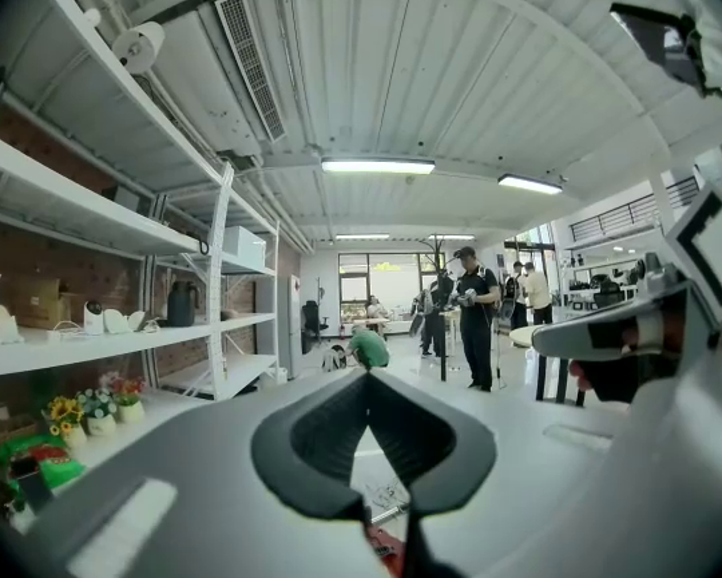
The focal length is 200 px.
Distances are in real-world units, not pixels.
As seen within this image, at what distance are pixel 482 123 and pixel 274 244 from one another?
2440 mm

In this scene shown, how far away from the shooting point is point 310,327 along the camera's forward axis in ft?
16.13

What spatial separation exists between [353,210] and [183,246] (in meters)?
3.32

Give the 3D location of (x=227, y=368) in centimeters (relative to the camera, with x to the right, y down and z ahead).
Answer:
(-103.3, 63.4, 138.7)

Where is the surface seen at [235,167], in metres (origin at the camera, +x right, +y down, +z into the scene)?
(-1.350, -1.268, 1.753)

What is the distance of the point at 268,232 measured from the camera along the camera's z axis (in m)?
1.81

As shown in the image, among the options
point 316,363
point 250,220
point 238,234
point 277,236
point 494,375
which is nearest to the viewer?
point 238,234

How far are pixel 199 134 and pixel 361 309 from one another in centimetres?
435.3

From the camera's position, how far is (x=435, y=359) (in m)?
3.33

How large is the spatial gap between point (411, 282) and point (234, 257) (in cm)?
422.2

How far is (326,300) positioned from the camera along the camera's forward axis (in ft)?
16.25

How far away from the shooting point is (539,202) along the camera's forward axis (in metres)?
2.99

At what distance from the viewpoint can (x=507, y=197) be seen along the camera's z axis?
9.718 feet

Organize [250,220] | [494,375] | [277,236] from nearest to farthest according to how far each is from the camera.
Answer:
1. [250,220]
2. [277,236]
3. [494,375]

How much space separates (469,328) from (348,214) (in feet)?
9.98

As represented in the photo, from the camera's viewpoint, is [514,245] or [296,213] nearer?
[296,213]

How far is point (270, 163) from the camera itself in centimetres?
195.2

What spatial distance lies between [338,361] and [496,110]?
3.54 metres

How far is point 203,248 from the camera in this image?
2.689 feet

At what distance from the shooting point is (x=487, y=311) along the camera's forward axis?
1.79 metres

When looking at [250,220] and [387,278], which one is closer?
[250,220]

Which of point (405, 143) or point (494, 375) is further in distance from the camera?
point (494, 375)

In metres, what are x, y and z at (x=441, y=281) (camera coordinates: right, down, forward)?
(0.714, -0.059, 1.711)
